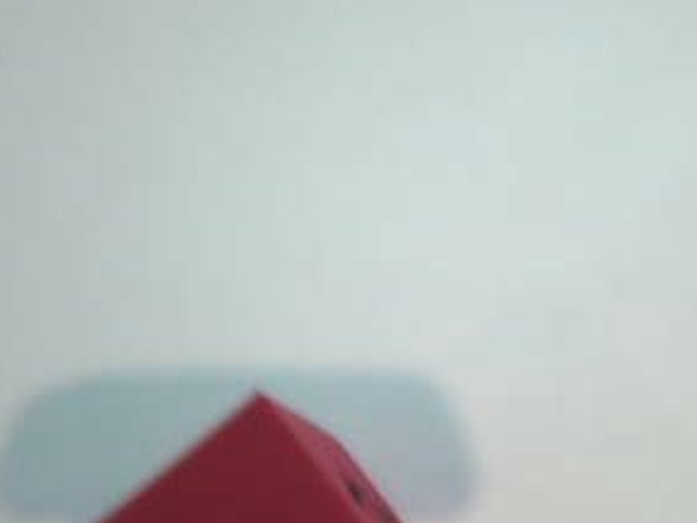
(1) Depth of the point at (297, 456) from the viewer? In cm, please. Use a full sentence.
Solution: The range from the camera to the point at (297, 456) is 15.2 centimetres.
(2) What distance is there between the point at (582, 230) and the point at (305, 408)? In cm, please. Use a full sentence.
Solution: The real-world distance between the point at (582, 230) and the point at (305, 408) is approximately 6.3 centimetres.
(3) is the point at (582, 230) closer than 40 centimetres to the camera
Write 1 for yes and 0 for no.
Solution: 1
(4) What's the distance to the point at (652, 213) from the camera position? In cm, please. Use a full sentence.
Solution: The point at (652, 213) appears at a camera distance of 20.3 centimetres.
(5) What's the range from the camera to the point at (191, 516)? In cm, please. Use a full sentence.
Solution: The photo places the point at (191, 516) at a depth of 15.2 centimetres.
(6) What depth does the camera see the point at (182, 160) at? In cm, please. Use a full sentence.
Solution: The photo places the point at (182, 160) at a depth of 22.7 centimetres.
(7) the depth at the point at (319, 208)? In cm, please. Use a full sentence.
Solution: The distance from the camera to the point at (319, 208) comes out to 21.8 centimetres.
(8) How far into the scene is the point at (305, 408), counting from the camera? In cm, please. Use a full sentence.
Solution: The range from the camera to the point at (305, 408) is 20.7 centimetres.
